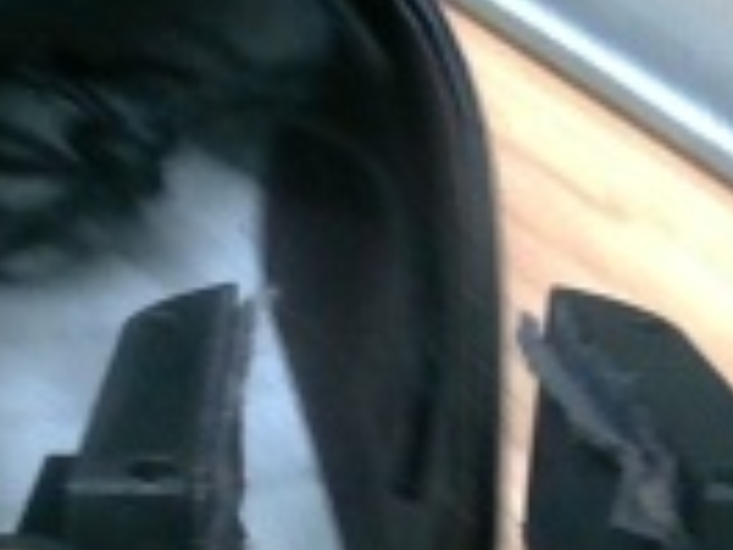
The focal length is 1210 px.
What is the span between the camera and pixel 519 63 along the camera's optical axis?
0.895 feet

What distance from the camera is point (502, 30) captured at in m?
0.274

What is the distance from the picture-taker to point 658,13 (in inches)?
11.22

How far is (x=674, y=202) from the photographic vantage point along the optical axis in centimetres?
25.7

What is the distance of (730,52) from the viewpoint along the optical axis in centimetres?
28.2

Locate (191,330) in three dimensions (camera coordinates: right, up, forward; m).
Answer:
(-0.014, -0.005, 0.098)

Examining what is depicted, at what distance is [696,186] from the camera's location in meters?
0.261

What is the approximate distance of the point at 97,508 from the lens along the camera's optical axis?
75 millimetres

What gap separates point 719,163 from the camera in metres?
0.262

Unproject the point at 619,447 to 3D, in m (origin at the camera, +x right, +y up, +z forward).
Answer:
(0.018, -0.012, 0.088)

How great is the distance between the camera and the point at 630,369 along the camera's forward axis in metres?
0.093
